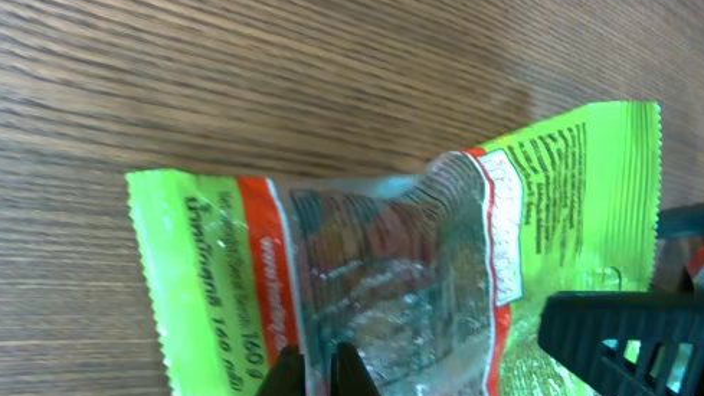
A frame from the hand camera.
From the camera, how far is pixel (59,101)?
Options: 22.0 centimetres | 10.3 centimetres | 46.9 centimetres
10.3 centimetres
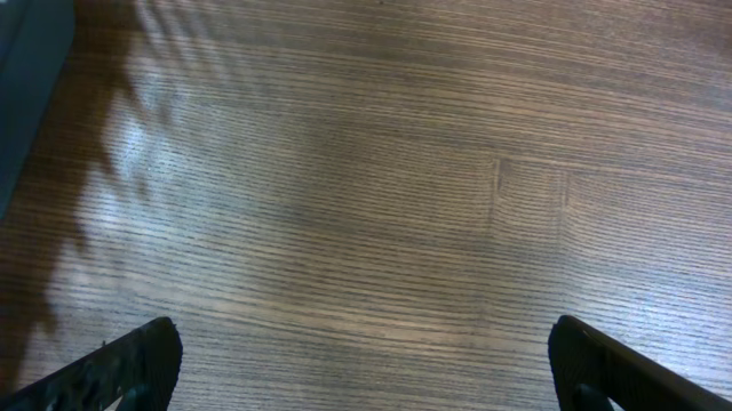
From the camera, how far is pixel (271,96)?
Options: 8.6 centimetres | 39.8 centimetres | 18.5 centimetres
18.5 centimetres
